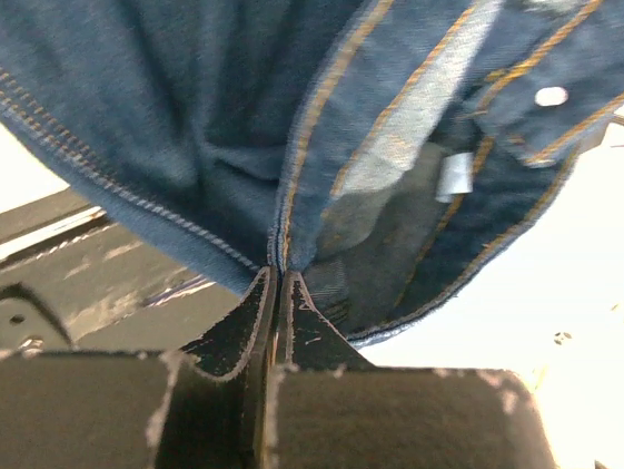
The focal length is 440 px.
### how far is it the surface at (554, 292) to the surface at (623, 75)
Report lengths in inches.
17.7 inches.

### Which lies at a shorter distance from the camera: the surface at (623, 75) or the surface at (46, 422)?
The surface at (46, 422).

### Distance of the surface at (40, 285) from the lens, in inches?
8.7 inches.

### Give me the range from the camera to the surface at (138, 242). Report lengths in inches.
9.2 inches.

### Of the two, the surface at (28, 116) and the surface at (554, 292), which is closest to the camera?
The surface at (28, 116).

